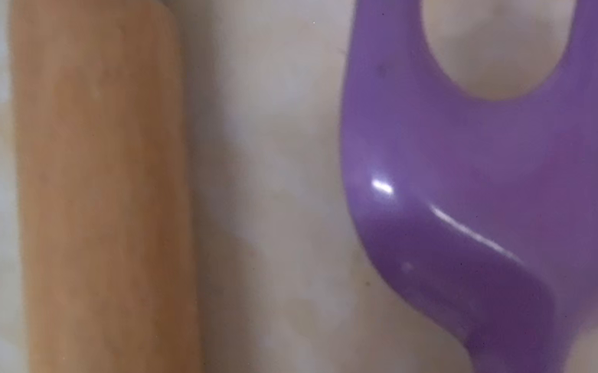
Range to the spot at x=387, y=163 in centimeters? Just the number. 6.7
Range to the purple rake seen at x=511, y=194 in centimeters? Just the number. 6.8
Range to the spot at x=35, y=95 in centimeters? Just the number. 9.1
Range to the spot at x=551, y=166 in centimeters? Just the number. 7.0
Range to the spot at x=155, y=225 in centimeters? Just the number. 8.9
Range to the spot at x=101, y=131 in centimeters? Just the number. 9.0
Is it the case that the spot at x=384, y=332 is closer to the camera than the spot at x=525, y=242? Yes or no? No
